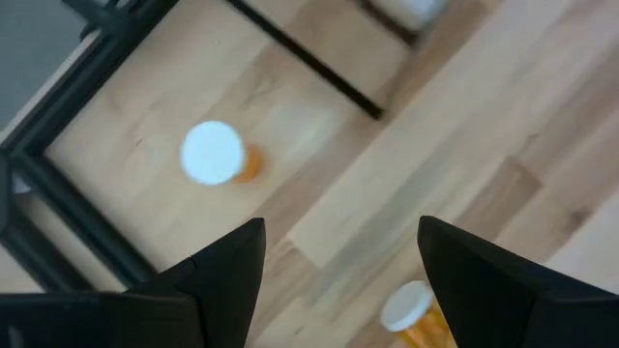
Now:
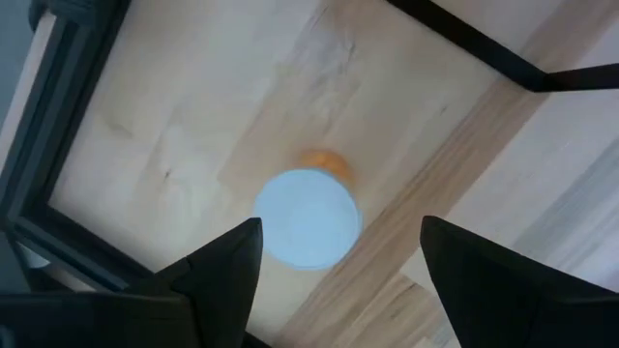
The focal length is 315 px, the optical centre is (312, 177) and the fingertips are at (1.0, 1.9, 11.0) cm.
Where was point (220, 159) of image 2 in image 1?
[177, 137]
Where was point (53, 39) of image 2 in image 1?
[94, 43]
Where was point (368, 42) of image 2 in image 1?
[284, 80]
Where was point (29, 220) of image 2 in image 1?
[28, 156]
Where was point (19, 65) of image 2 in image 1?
[64, 57]
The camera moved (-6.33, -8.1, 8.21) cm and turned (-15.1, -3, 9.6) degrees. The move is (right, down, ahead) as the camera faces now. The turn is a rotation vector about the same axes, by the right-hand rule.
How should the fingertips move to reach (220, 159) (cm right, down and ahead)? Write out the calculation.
Same point in image 1: (177, 137)
Lens distortion: small
Without the rotation = (177, 137) rotated by (15.1, 3, -9.6) degrees = (177, 73)
Disparity in y = 73 - 159 = -86 px
Pixels from centre = 73 - 177 = -104 px
Depth = (focal length * move down - pixels from centre * move ahead) / disparity = (315 * (-8.1) - (-104) * 8.21) / (-86) = (-2551.5 - (-853.84)) / (-86) = -1697.66 / (-86) = 19.7 cm
Right of the camera = (x - centre x) * depth / focal length = (220 - 312) * 19.7 / 315 = -5.8 cm
Down from the camera = (y - centre y) * depth / focal length = (159 - 177) * 19.7 / 315 = -1.1 cm
From the fingertips = (right, down, depth) - fingertips = (-5.8, -1.1, 19.7) - (1.0, 1.9, 11.0) = (-6.8, -3.0, 8.7) cm
Would closing now pinch that exact spot? no
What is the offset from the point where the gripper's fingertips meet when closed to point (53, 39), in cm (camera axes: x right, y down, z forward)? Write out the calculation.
Same point in image 1: (94, 43)
Lens distortion: small
Without the rotation = (94, 43) rotated by (15.1, 3, -9.6) degrees = (60, -17)
Disparity in y = -17 - 39 = -56 px
Pixels from centre = -17 - 177 = -194 px
Depth = (focal length * move down - pixels from centre * move ahead) / disparity = (315 * (-8.1) - (-194) * 8.21) / (-56) = (-2551.5 - (-1592.74)) / (-56) = -958.76 / (-56) = 17.1 cm
Right of the camera ~ -14.3 cm
Down from the camera ~ -7.6 cm
From the fingertips = (right, down, depth) - fingertips = (-14.3, -7.6, 17.1) - (1.0, 1.9, 11.0) = (-15.3, -9.5, 6.1) cm
Would closing now pinch that exact spot? no
